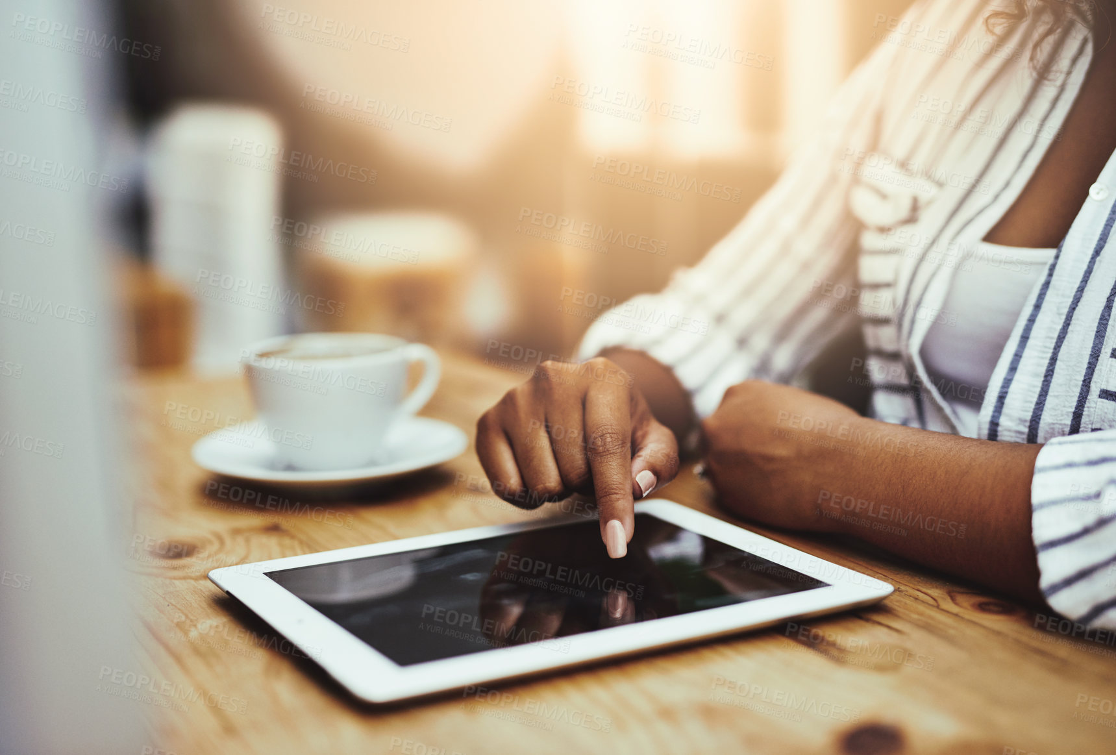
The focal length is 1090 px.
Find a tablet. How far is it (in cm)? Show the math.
Position in the image: (532, 600)
Opposite edges: (214, 583), (884, 583)
Size in the image = 884 − 214 = 670 px
True size ≈ 27.8 cm
Distance = focal length × true size / size in the image = 1090 × 27.8 / 670 = 45.2 cm
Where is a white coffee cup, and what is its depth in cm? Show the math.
Position in the image: (335, 395)
Opposite edges: (257, 406), (437, 379)
Size in the image = √((437 − 257)² + (406 − 379)²) = 182 px
True size ≈ 10.3 cm
Distance = focal length × true size / size in the image = 1090 × 10.3 / 182 = 61.7 cm
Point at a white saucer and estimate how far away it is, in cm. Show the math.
Position in the image: (262, 466)
Opposite edges: (195, 459), (468, 446)
Size in the image = √((468 − 195)² + (459 − 446)²) = 273 px
True size ≈ 16.5 cm
Distance = focal length × true size / size in the image = 1090 × 16.5 / 273 = 65.9 cm
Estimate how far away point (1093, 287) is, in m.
0.549
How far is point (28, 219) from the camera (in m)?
0.293
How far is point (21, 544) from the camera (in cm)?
31.0
